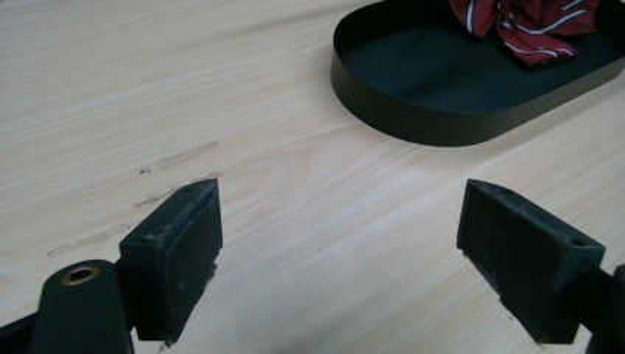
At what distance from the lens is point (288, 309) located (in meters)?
0.158

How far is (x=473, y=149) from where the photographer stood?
0.225m

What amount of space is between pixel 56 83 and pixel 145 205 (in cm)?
15.6

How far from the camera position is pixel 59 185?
0.649ft

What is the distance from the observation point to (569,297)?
0.065 metres

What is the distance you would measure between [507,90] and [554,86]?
0.044m

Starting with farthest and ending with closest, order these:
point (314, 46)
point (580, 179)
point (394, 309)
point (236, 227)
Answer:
point (314, 46), point (580, 179), point (236, 227), point (394, 309)

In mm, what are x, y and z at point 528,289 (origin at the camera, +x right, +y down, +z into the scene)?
(49, 26, 72)

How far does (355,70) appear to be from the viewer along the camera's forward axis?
27.1cm

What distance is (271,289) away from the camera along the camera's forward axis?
16.3 centimetres

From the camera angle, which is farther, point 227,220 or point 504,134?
point 504,134

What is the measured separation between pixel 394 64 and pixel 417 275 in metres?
0.187

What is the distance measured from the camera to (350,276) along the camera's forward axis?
0.552 ft

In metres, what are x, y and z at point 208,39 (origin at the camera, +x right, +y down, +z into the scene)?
(-0.098, -0.131, 0.301)

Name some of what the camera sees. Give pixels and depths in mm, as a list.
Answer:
- tray wall (411, 123): 216 mm

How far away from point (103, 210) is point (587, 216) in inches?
11.49

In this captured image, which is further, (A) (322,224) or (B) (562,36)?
(B) (562,36)

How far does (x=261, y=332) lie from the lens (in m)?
0.151
